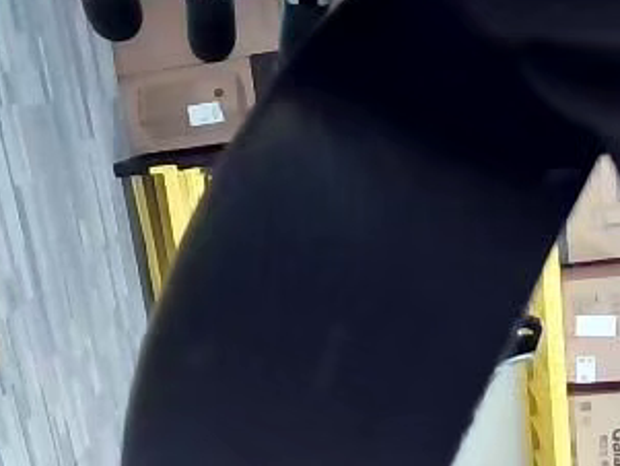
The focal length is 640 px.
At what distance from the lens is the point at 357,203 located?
8.0 centimetres

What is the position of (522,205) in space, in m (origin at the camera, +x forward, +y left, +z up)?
(0.077, -0.024, 0.003)

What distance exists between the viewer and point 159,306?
0.089 meters

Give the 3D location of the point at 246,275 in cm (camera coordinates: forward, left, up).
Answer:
(8.2, 0.8, -0.5)

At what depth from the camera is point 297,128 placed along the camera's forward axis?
8.2cm

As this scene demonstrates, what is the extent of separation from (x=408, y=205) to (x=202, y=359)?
0.033 meters

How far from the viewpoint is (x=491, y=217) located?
0.253ft

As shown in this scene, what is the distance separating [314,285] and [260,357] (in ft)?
0.038

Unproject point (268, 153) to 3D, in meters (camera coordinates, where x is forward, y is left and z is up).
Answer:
(0.082, 0.005, 0.010)

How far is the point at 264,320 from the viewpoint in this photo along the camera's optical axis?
0.268 ft

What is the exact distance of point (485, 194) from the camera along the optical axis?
0.254 feet

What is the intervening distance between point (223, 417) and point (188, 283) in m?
0.018

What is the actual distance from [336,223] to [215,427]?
3.1 centimetres

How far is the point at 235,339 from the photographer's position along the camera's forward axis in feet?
0.271

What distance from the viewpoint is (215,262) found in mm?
83

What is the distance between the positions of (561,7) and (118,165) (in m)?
1.920

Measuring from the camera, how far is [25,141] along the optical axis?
1425mm
